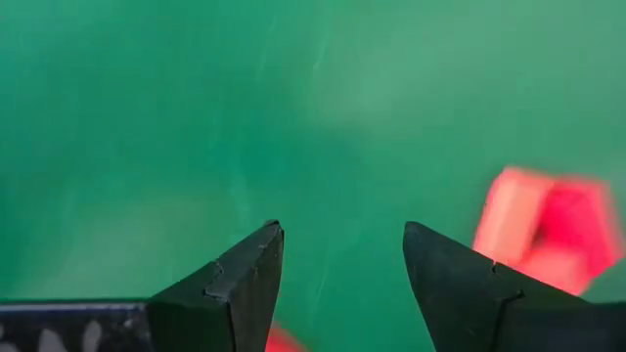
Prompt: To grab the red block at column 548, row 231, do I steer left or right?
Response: right

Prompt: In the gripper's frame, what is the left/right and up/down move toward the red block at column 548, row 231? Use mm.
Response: right 146 millimeters / down 50 millimeters

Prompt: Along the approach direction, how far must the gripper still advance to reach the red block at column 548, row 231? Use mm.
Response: approx. 90 millimeters

